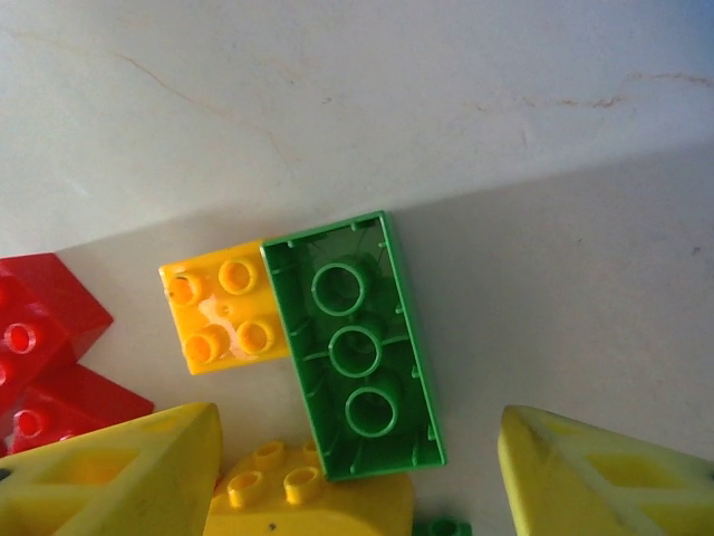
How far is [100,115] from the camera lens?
0.445ft

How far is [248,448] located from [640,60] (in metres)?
0.155

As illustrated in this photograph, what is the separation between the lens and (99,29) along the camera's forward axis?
0.132 metres

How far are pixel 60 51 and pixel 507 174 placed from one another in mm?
140

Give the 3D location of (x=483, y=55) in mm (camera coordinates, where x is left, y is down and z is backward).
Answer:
(-33, -55, -113)

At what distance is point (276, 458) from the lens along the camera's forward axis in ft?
0.413

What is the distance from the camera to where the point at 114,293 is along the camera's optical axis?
0.469 feet

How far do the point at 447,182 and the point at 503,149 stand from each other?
0.017 m

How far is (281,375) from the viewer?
135 mm

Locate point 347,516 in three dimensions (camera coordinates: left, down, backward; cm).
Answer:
(0.2, 5.9, -10.3)

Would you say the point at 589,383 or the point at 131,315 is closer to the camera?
the point at 589,383

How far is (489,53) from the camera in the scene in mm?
113

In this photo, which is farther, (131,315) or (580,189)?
(131,315)

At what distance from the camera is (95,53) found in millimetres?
133

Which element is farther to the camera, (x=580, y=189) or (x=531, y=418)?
(x=580, y=189)

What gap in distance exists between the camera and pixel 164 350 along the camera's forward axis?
0.142m

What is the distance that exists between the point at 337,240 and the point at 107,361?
9.4 centimetres

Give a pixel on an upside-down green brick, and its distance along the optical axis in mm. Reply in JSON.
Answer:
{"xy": [355, 346], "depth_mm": 112}

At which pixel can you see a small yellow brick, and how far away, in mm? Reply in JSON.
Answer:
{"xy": [224, 304], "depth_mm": 115}
